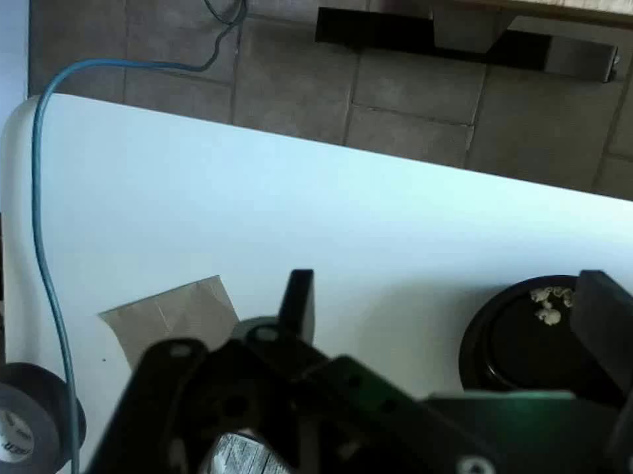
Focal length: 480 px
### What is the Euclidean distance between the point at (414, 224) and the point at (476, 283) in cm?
Around 9.0 centimeters.

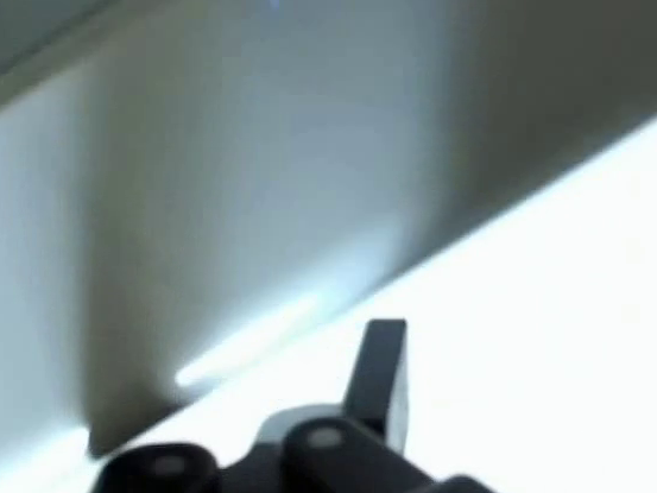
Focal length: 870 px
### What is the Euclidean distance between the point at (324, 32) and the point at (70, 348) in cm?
Around 5.6 centimeters.

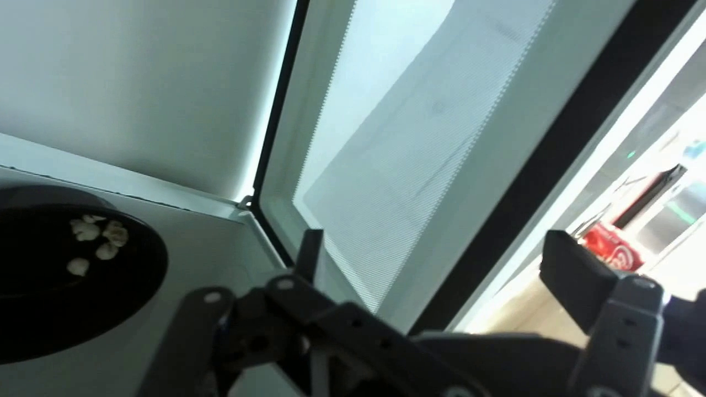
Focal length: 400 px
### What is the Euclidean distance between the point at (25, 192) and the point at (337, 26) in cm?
Around 26.6 centimeters.

